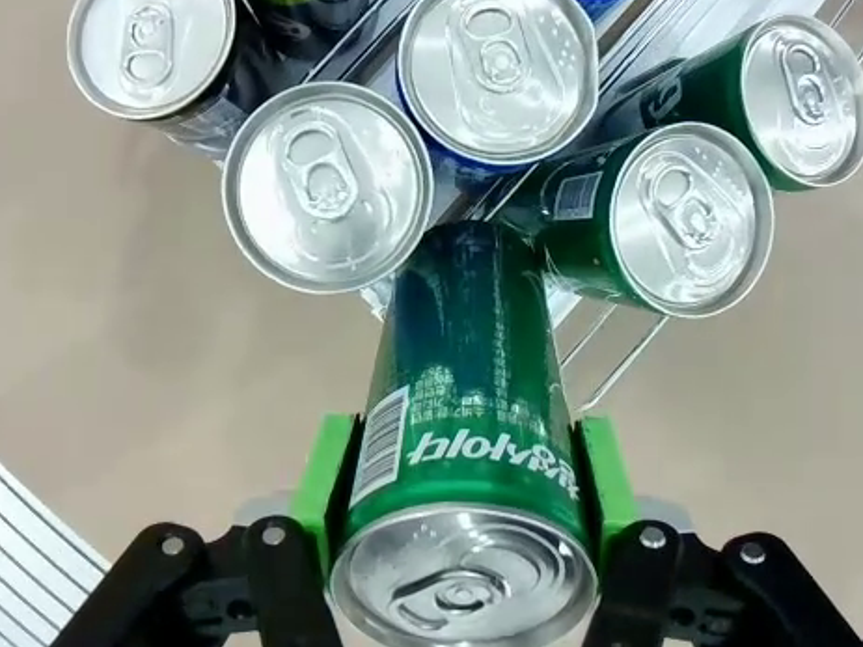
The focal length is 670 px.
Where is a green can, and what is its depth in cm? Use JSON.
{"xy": [465, 560], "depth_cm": 10.8}
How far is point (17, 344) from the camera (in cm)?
28.8
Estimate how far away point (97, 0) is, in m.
0.17
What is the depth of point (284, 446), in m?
0.31
